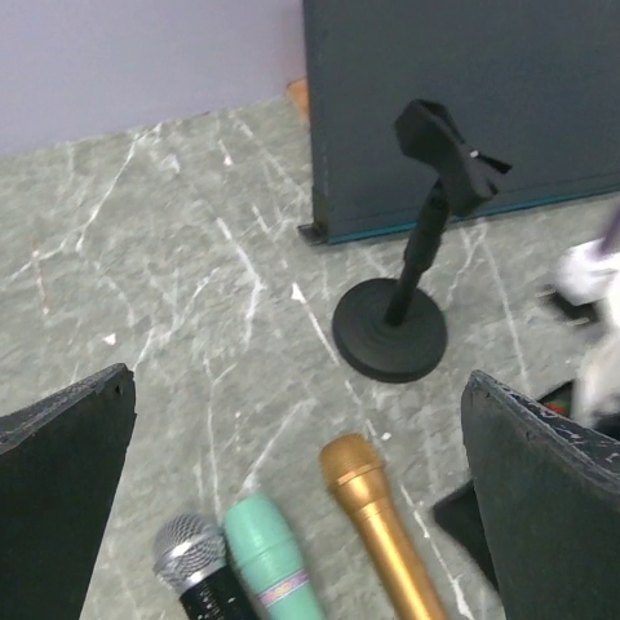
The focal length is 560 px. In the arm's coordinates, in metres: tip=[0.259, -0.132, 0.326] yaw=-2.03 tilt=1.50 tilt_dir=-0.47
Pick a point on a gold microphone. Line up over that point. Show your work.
Gold microphone: pixel (350, 459)
Where the gripper would land: (264, 572)
Error right in the picture ≈ 0.059 m
Error up in the picture ≈ 0.079 m
Picture right, in the arm's axes = (cos(yaw), sin(yaw)) = (cos(-2.03), sin(-2.03)) = (-0.443, -0.896)
Picture up, in the arm's axes = (-sin(yaw), cos(yaw)) = (0.896, -0.443)
Move = error right × picture right + error up × picture up = 0.059 × (-0.443, -0.896) + 0.079 × (0.896, -0.443) = (0.045, -0.088) m
Target = tip + move = (0.259, -0.132) + (0.045, -0.088) = (0.304, -0.220) m
Distance to move = √(0.045² + (-0.088)²) = 0.099 m
Lined up before moving (within 0.02 m)? 0.099 ≥ 0.02, so no
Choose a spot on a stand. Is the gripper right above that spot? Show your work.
Stand: pixel (388, 317)
Where the gripper would land: (264, 572)
Error right in the picture ≈ 0.098 m
Error up in the picture ≈ 0.218 m
Picture right, in the arm's axes = (cos(yaw), sin(yaw)) = (cos(-2.03), sin(-2.03)) = (-0.443, -0.896)
Picture up, in the arm's axes = (-sin(yaw), cos(yaw)) = (0.896, -0.443)
Move = error right × picture right + error up × picture up = 0.098 × (-0.443, -0.896) + 0.218 × (0.896, -0.443) = (0.152, -0.184) m
Target = tip + move = (0.259, -0.132) + (0.152, -0.184) = (0.411, -0.316) m
Distance to move = √(0.152² + (-0.184)²) = 0.239 m
Lined up (within 0.02 m)? 0.239 ≥ 0.02, so no
